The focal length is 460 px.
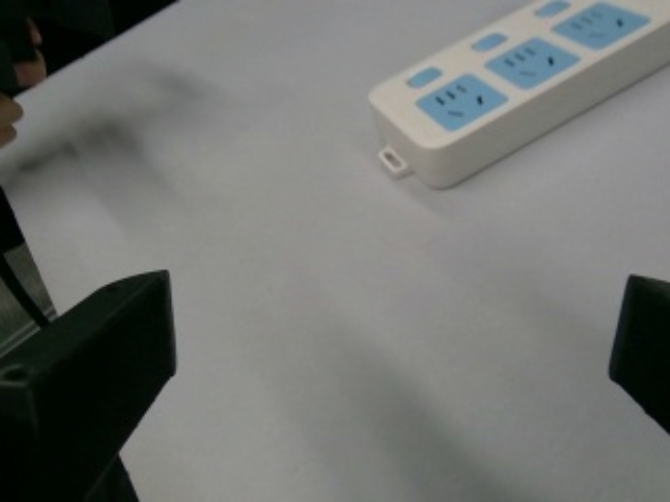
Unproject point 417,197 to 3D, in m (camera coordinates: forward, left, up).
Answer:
(0.233, -0.043, 0.027)

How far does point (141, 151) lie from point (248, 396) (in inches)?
9.12

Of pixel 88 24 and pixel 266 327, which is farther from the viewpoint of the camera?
pixel 88 24

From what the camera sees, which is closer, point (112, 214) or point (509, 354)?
point (509, 354)

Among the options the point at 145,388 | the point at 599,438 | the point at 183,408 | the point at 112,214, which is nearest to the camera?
the point at 145,388

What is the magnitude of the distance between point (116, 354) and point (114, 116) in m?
0.39

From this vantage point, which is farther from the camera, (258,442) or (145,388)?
(258,442)

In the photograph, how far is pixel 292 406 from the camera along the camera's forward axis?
18.6 centimetres

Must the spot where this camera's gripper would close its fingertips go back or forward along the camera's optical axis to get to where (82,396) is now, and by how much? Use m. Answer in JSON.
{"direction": "back", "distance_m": 0.047}

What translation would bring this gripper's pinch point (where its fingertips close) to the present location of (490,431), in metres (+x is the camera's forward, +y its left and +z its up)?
(0.045, -0.043, -0.057)

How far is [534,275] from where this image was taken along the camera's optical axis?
187 mm

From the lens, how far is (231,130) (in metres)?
0.33

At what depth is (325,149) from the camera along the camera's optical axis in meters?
0.28

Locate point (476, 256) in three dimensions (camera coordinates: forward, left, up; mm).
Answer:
(201, -63, -2)

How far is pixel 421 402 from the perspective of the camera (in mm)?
170

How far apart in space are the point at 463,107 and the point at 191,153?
0.19 m

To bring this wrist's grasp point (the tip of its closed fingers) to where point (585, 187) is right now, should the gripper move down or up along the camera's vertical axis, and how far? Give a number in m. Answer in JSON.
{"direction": "up", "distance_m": 0.036}

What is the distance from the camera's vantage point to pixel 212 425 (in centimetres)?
19.2

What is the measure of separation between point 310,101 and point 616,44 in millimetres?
183

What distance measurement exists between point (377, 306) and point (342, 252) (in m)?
0.04

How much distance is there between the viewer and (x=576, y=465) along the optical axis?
0.469 ft

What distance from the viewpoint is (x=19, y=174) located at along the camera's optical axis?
15.15 inches

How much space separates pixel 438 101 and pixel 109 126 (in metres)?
0.29

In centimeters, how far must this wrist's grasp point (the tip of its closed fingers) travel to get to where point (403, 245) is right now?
10.8

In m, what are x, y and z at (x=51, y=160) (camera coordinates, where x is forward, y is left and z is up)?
(0.383, 0.237, 0.076)

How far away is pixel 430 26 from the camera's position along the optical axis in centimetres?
33.0

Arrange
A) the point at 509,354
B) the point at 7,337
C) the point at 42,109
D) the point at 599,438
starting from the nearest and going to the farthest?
the point at 599,438, the point at 509,354, the point at 42,109, the point at 7,337
